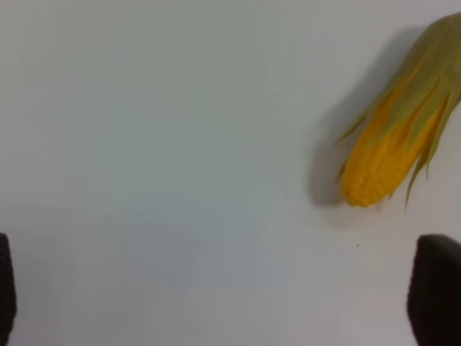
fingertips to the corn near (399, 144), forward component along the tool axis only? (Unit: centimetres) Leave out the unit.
21.8

